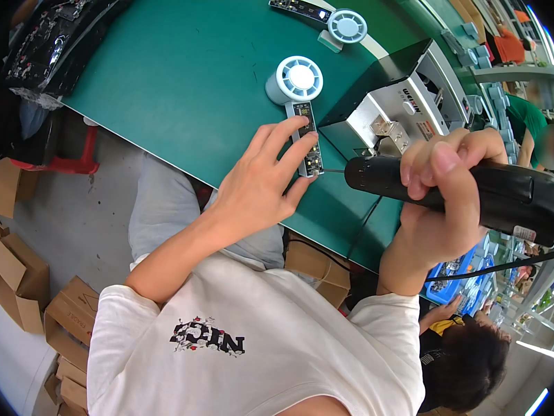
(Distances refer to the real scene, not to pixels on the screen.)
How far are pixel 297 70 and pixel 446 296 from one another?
0.782 m

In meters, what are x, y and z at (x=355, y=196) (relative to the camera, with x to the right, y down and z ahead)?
(0.130, -0.019, 0.336)

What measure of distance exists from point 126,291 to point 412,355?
16.56 inches

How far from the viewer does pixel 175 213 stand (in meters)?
0.457

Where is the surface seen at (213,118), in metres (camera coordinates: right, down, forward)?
(-0.082, -0.115, 0.250)

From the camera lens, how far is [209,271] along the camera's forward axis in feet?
1.195

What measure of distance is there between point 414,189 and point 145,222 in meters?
0.497

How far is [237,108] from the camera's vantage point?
25.5 centimetres

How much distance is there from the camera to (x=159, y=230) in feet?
1.382

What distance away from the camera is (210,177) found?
0.261 metres

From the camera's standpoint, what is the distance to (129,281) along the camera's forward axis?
26.1cm

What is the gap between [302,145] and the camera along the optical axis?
22.6 centimetres

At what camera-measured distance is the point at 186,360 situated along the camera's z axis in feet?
0.555

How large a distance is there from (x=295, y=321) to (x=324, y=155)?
24.0 centimetres

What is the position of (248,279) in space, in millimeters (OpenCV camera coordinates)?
(-47, 120, 341)

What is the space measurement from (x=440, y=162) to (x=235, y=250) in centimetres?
41.5

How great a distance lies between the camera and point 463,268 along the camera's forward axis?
0.508 meters

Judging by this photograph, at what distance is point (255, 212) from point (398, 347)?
0.900 feet
